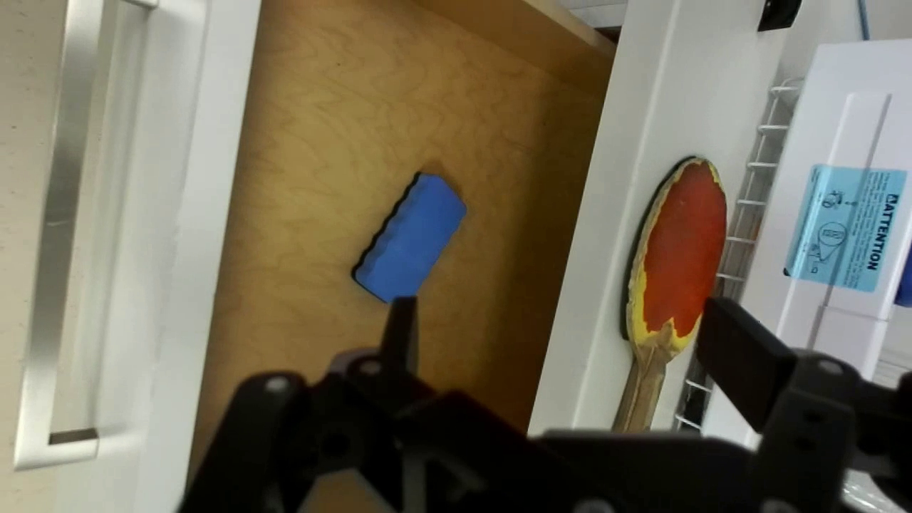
wondering how long the blue sponge is
I need it in centimeters. Number only.
11.0
What's the blue sponge's width, in centimeters? Number only.
5.4
Tell me the distance from the camera to the white panel. I need it in centimeters. Number only.
43.2
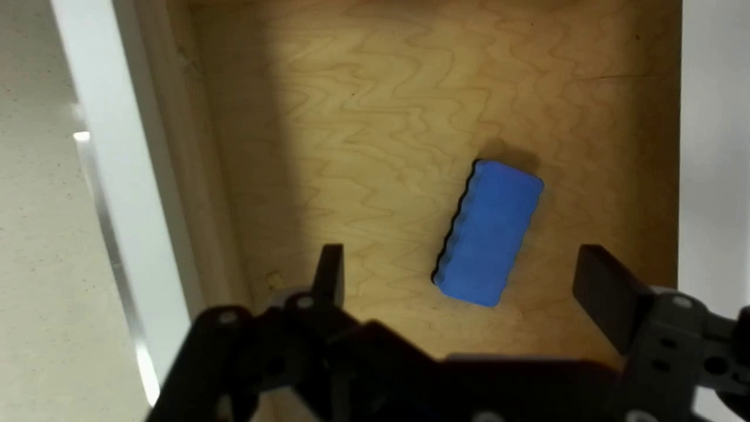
wondering how long the sponge is
I need it in centimeters. Number only.
10.7
What's the sponge's width, in centimeters? Number only.
5.6
Tell me the distance from the camera to the sponge. I need it in centimeters. Number only.
32.3
